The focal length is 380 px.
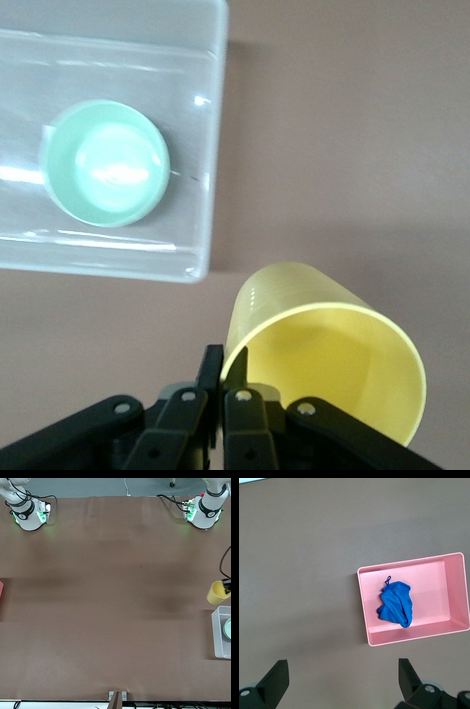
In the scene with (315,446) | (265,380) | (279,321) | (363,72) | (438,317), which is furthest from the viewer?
(438,317)

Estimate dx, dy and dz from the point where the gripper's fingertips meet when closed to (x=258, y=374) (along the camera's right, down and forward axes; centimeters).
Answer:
(1.8, 1.5, 4.9)

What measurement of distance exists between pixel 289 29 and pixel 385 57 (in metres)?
0.11

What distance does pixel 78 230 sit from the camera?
1.383ft

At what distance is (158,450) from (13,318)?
41.2 centimetres

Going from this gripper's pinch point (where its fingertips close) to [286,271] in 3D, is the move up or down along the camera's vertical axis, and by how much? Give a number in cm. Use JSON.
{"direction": "up", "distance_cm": 4.6}

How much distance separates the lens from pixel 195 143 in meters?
0.41

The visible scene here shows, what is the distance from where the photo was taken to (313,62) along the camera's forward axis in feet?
1.33

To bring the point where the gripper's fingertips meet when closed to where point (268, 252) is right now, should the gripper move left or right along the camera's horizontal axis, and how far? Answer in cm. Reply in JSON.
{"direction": "right", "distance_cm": 4.2}

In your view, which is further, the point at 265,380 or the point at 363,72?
the point at 363,72

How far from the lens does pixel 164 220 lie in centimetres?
42.1

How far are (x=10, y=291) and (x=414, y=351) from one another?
1.395ft

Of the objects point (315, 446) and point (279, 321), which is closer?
point (315, 446)

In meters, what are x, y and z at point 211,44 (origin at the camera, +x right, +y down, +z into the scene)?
(-0.024, -0.194, 0.388)

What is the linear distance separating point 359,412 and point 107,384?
1.130ft

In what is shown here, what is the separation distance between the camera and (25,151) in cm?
41.2

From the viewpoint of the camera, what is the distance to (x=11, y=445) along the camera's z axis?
0.313 feet

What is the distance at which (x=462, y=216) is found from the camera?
0.42m

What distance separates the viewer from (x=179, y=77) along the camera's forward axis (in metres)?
0.41

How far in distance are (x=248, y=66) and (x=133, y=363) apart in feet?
1.15

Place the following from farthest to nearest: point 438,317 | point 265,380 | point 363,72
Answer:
point 438,317, point 363,72, point 265,380

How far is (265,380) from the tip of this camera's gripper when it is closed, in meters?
0.06

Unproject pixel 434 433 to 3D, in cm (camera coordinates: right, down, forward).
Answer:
(24.2, 24.1, 44.6)

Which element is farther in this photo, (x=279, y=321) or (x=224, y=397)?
(x=279, y=321)

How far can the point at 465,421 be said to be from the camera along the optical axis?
445 millimetres

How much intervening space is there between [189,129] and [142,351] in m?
0.25

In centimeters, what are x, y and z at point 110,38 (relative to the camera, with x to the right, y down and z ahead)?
(-12.9, -20.5, 40.1)
